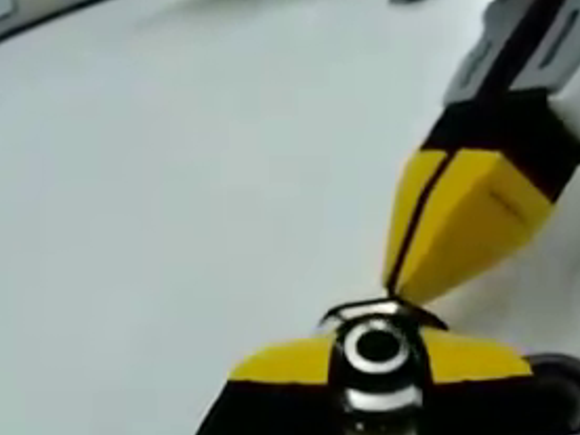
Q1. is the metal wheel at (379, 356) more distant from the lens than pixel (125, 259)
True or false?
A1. false

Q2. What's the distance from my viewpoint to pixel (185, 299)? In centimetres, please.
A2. Looks like 18.1 centimetres.

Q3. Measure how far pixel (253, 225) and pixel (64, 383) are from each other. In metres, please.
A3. About 0.115 metres.

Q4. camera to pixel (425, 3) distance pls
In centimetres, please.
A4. It's roughly 54.3 centimetres from the lens.

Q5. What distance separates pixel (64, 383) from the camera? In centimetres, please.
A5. The camera is 15.1 centimetres from pixel (64, 383).

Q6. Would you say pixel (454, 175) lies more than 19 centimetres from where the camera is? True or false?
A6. false

